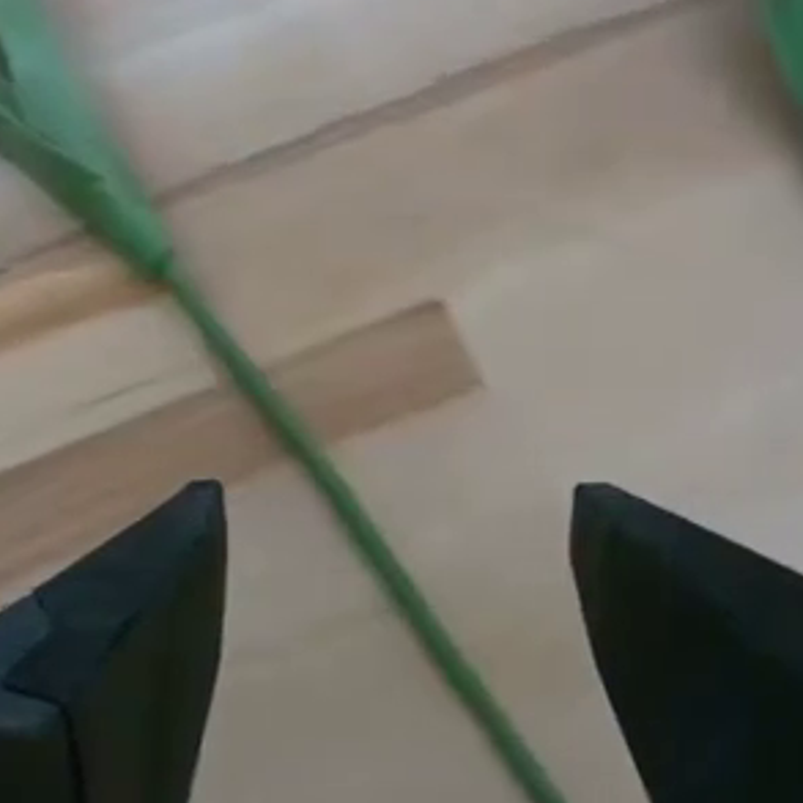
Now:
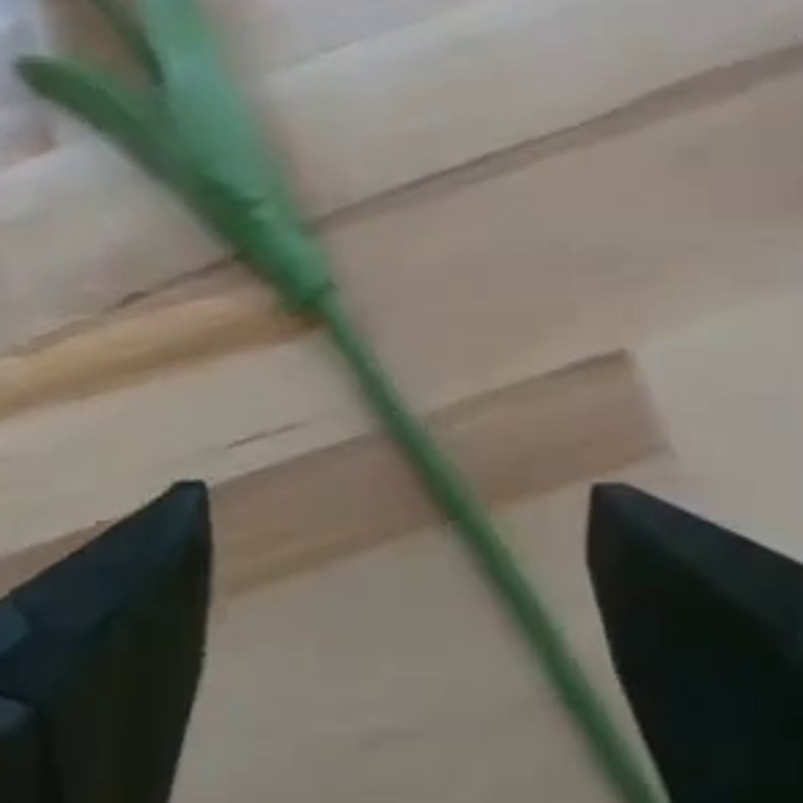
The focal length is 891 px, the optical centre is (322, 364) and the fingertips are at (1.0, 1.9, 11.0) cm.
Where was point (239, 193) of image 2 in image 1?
[87, 173]
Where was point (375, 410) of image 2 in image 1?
[220, 364]
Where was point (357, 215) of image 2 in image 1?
[197, 189]
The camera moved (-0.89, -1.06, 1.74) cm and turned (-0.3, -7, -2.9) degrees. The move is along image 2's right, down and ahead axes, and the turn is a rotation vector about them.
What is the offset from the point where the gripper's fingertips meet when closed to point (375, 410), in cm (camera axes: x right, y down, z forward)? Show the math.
Same point in image 1: (220, 364)
Lens distortion: small
Without the rotation = (220, 364) rotated by (0.3, 7, 2.9) degrees = (329, 357)
Shift in y = 357 - 410 = -53 px
Pixels from centre = 357 - 364 = -7 px
Depth = (focal length * move down - pixels from centre * move ahead) / shift = (891 * (-1.06) - (-7) * 1.74) / (-53) = (-944.46 - (-12.18)) / (-53) = -932.28 / (-53) = 17.6 cm
Right of the camera = (x - centre x) * depth / focal length = (375 - 322) * 17.6 / 891 = 1.0 cm
Down from the camera = (y - centre y) * depth / focal length = (410 - 364) * 17.6 / 891 = 0.9 cm
From the fingertips = (right, down, depth) - fingertips = (1.0, 0.9, 17.6) - (1.0, 1.9, 11.0) = (0.0, -1.0, 6.6) cm
Is that point where the fingertips would close? no
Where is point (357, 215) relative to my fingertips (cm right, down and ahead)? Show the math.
Same point in image 1: (197, 189)
Lens distortion: small
Without the rotation = (197, 189) rotated by (0.3, 7, 2.9) degrees = (316, 182)
Shift in x = 316 - 357 = -41 px
Pixels from centre = 316 - 322 = -6 px
Depth = (focal length * move right - pixels from centre * move ahead) / shift = (891 * (-0.89) - (-6) * 1.74) / (-41) = (-792.99 - (-10.44)) / (-41) = -782.55 / (-41) = 19.1 cm
Right of the camera = (x - centre x) * depth / focal length = (357 - 322) * 19.1 / 891 = 0.8 cm
Down from the camera = (y - centre y) * depth / focal length = (215 - 364) * 19.1 / 891 = -3.2 cm
From the fingertips = (right, down, depth) - fingertips = (0.8, -3.2, 19.1) - (1.0, 1.9, 11.0) = (-0.2, -5.1, 8.1) cm
Is that point where the fingertips would close? no
